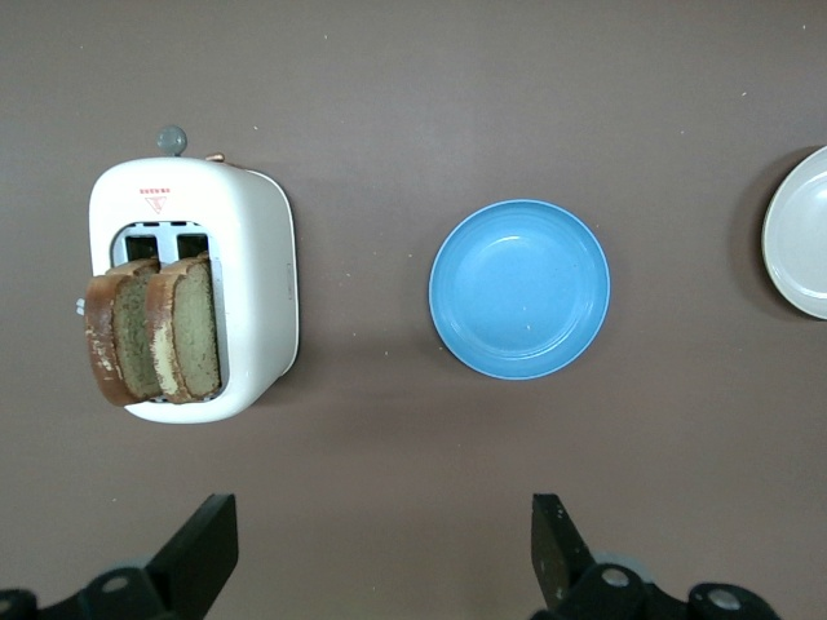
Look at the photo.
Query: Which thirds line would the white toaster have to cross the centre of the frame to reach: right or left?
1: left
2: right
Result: 2: right
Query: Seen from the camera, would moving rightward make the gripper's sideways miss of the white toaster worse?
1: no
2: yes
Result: 2: yes
